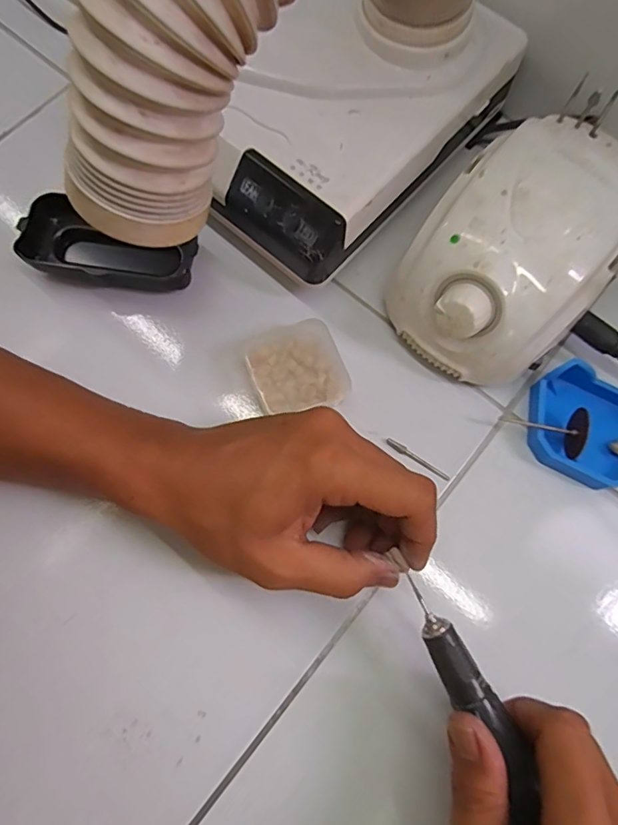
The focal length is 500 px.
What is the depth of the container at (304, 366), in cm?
31.1
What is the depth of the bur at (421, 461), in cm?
30.6
